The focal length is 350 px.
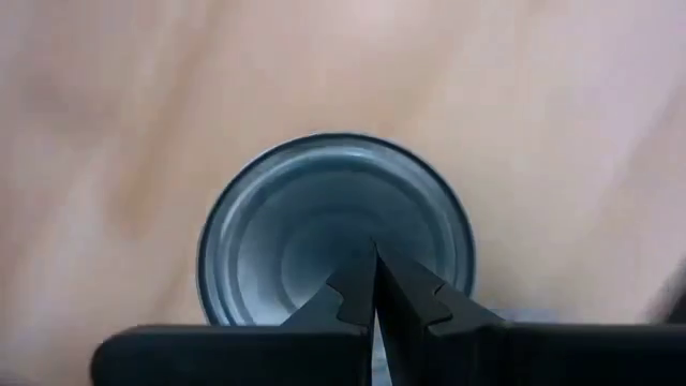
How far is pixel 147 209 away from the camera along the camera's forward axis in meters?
0.127

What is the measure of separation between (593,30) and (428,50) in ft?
0.196

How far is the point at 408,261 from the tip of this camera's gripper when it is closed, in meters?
0.023

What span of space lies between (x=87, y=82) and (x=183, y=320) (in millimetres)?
93

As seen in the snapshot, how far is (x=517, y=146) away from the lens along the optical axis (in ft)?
0.421

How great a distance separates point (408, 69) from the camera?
123 mm

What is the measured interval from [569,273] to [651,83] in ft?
0.252

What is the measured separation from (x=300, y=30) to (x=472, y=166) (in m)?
0.079

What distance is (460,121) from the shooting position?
0.415ft

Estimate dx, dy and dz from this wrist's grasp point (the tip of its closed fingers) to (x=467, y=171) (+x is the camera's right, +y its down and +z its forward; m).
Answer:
(0.036, -0.028, 0.020)

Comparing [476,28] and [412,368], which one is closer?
[412,368]

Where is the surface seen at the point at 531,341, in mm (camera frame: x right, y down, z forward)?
(19, 15, 35)

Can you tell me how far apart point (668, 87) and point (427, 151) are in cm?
9.2

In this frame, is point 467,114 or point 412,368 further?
point 467,114

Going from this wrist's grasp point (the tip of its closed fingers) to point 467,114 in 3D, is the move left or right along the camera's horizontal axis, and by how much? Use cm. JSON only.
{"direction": "right", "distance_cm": 3.5}

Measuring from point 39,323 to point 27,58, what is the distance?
98 millimetres

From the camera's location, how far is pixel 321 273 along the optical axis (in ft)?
0.395

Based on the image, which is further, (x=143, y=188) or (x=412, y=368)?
(x=143, y=188)

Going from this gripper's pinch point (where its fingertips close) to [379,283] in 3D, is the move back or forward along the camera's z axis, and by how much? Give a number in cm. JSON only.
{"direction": "back", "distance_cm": 2.4}

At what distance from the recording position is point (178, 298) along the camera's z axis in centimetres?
13.3

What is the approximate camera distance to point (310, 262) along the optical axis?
4.80 inches

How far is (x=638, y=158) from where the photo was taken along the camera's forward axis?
0.428ft

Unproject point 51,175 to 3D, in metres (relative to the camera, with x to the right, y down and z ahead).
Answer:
(-0.106, -0.007, 0.124)

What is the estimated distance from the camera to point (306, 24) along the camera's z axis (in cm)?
12.0

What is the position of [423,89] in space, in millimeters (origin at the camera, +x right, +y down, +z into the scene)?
(28, -38, 124)
